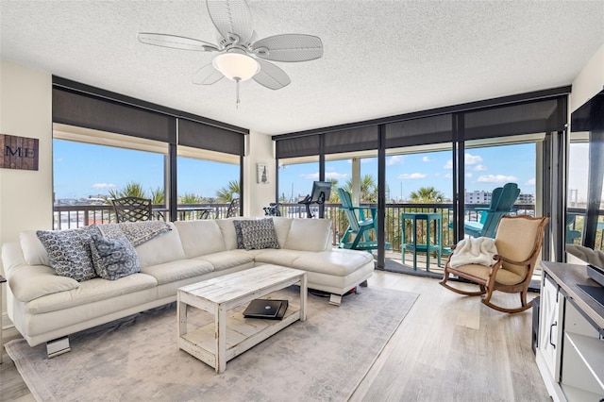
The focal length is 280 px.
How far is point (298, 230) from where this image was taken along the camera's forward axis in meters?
4.00

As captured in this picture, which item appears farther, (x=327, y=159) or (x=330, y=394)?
(x=327, y=159)

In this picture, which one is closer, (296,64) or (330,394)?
(330,394)

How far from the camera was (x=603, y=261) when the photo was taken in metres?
1.50

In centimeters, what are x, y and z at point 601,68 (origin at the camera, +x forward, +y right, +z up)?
(232, 251, 111)

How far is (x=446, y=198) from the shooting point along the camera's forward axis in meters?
4.07

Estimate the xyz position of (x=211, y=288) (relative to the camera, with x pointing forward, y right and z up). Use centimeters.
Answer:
(218, -71, -69)

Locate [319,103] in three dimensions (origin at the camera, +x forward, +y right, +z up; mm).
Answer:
(3738, 236, 1322)

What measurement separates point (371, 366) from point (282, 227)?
8.22 feet

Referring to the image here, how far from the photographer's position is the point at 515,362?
6.49 ft

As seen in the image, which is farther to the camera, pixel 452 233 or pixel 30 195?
pixel 452 233

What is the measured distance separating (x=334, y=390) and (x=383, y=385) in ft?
1.05

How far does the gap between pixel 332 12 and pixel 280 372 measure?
248 centimetres

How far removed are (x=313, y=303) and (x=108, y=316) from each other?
193 cm

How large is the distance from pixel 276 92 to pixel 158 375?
9.74 ft

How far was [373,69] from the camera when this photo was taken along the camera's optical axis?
2.75 metres

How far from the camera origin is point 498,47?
2330 millimetres

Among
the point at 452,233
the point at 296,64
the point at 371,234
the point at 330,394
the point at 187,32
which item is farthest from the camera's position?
the point at 371,234

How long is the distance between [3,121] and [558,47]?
502cm

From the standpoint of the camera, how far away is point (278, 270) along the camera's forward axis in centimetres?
276

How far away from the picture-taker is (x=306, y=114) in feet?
13.9

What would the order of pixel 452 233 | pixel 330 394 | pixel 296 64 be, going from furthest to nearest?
pixel 452 233 > pixel 296 64 > pixel 330 394

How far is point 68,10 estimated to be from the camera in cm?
190
